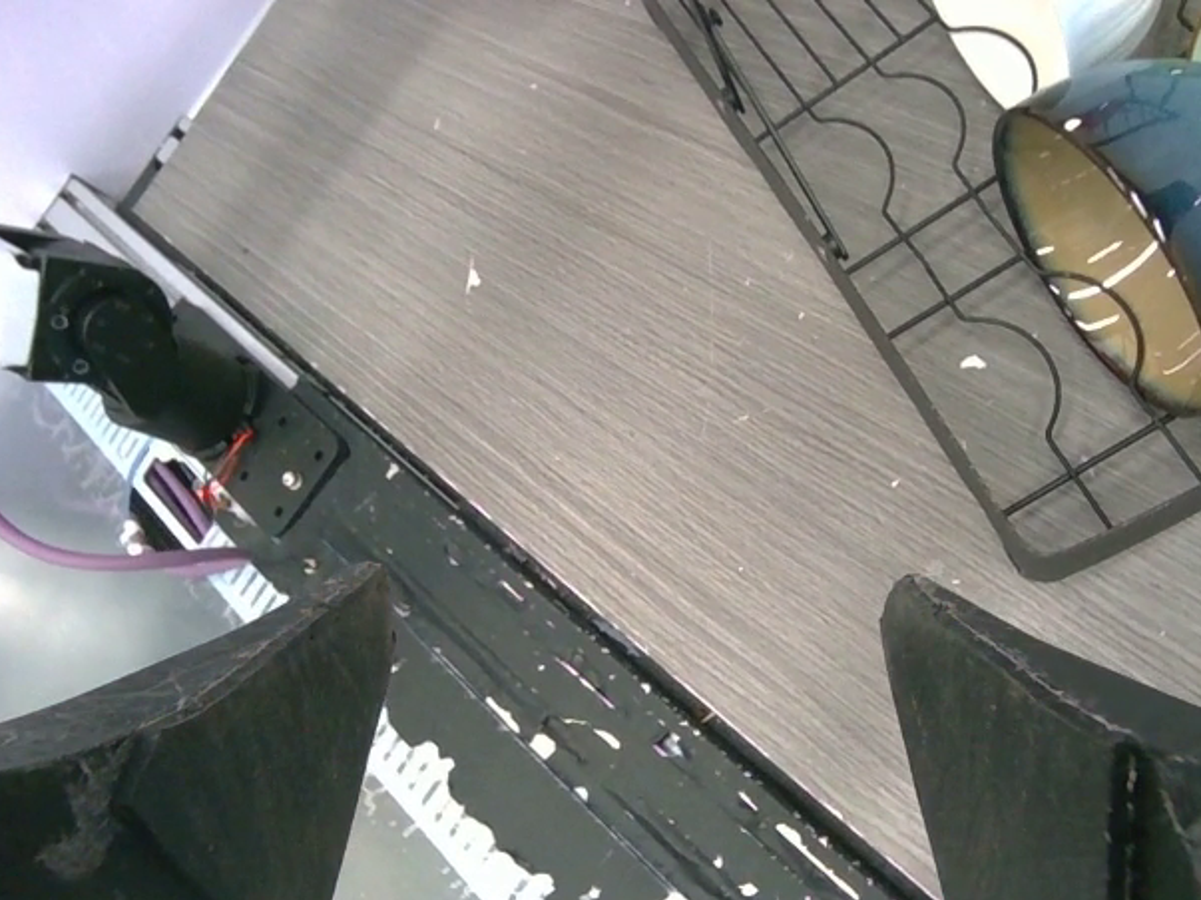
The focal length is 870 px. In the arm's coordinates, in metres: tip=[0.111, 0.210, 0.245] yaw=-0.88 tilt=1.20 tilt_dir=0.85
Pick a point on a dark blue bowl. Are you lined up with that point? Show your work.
Dark blue bowl: at (1174, 229)
Going straight down, the gripper lands at: (862, 686)
Offset right in the image: about 0.115 m
Offset up in the image: about 0.111 m
Image right, in the arm's axes = (cos(yaw), sin(yaw)) = (cos(-0.88), sin(-0.88)) = (0.637, -0.771)
Image up, in the arm's axes = (-sin(yaw), cos(yaw)) = (0.771, 0.637)
Move = offset right * image right + offset up * image up = 0.115 * (0.637, -0.771) + 0.111 * (0.771, 0.637) = (0.159, -0.018) m
Target = tip + move = (0.111, 0.210) + (0.159, -0.018) = (0.270, 0.192) m
Length of the move = sqrt(0.159^2 + (-0.018)^2) = 0.160 m
Lined up (within 0.02 m)? 0.160 >= 0.02, so no
